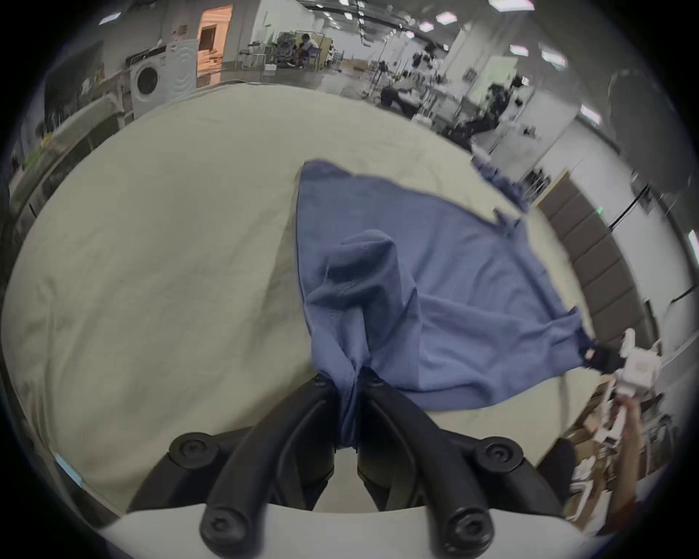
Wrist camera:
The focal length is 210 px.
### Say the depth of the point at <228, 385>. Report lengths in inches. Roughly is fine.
Roughly 4 inches from the viewpoint.

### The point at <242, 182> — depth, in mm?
Somewhere near 210 millimeters.

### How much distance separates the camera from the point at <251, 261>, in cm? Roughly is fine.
About 17 centimeters from the camera.

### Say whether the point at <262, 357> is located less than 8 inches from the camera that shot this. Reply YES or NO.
YES

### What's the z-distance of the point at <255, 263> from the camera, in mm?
Estimated at 167 millimeters.

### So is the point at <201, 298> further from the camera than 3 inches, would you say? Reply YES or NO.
YES

